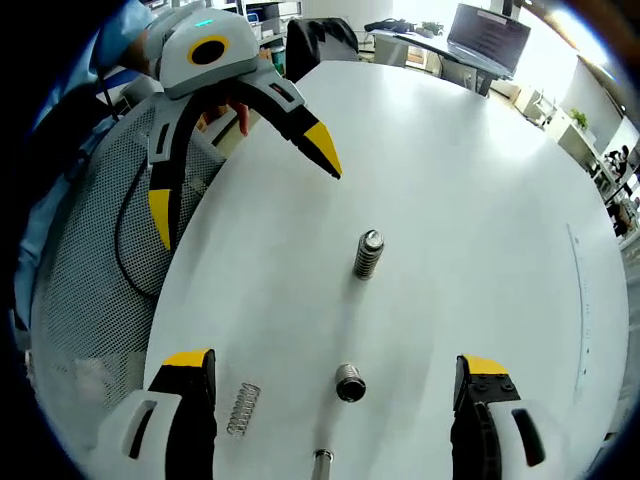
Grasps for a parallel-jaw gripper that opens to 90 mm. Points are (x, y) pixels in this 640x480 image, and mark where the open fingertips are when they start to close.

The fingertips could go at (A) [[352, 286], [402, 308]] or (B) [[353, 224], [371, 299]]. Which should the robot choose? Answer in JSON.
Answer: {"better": "B", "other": "misses"}

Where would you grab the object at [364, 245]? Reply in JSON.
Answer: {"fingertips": [[342, 249], [390, 267]]}

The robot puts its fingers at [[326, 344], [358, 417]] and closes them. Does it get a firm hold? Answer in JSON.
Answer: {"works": true}

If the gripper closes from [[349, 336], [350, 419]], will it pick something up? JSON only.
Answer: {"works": true}

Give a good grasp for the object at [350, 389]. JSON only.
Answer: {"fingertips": [[320, 386], [375, 372]]}

